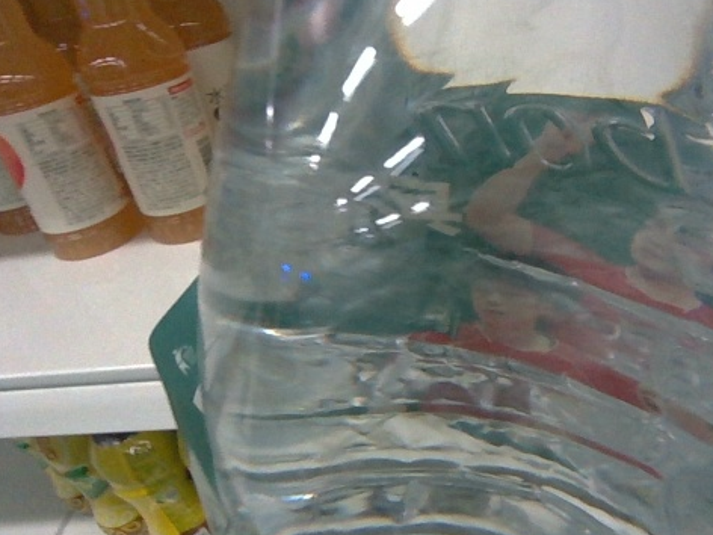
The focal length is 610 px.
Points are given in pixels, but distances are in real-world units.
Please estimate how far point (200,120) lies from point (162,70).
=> about 4.0 cm
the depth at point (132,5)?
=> about 37.4 cm
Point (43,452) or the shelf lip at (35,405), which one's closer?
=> the shelf lip at (35,405)
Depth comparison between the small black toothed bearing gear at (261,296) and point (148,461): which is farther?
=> I don't see any small black toothed bearing gear in this image.
